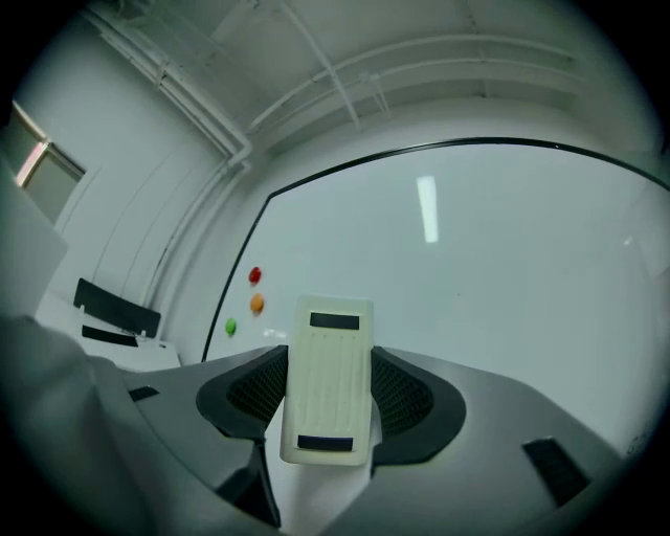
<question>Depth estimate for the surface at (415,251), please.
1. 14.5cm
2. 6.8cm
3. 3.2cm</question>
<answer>1.</answer>
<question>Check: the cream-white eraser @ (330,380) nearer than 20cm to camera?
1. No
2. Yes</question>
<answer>2.</answer>
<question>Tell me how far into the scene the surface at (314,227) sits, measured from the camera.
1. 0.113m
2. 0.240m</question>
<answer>2.</answer>
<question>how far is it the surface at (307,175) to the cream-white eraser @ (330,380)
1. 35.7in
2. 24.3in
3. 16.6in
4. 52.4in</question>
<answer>4.</answer>
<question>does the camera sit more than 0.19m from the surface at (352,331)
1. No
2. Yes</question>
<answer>1.</answer>
